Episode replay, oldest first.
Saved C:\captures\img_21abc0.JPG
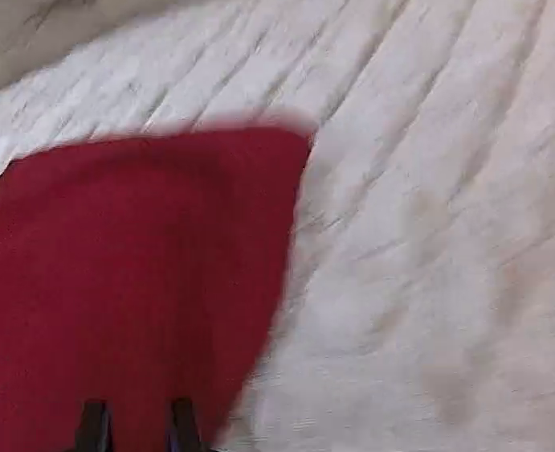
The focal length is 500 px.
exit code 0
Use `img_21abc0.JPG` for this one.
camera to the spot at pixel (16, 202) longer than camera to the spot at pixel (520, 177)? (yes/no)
Yes.
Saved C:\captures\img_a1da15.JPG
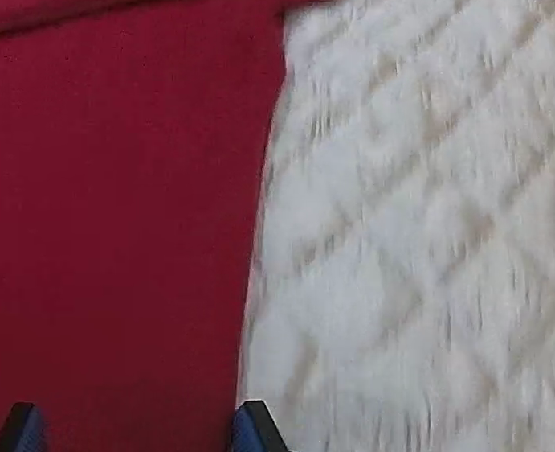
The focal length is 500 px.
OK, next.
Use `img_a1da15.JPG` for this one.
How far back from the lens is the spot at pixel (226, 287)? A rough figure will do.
Around 6in.
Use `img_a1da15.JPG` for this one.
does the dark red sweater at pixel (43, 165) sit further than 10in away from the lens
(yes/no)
No.
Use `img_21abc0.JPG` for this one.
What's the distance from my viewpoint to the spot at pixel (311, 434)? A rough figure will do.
Maybe 5in.
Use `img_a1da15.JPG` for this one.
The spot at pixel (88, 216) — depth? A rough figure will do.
Its depth is about 7in.
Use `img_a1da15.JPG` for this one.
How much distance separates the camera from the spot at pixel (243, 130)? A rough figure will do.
7in.
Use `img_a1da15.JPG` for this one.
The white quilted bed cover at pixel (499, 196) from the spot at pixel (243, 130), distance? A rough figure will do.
Roughly 4in in a straight line.
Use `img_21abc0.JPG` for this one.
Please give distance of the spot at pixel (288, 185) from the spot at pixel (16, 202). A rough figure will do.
That's roughly 5in.
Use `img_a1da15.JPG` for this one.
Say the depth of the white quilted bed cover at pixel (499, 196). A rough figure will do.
Depth: 6in.
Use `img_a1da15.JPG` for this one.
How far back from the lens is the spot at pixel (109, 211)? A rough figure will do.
Roughly 7in.
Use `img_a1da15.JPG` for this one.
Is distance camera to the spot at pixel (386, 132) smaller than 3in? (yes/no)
No.
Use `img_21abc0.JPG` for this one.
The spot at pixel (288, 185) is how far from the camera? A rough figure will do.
I'd estimate 7in.
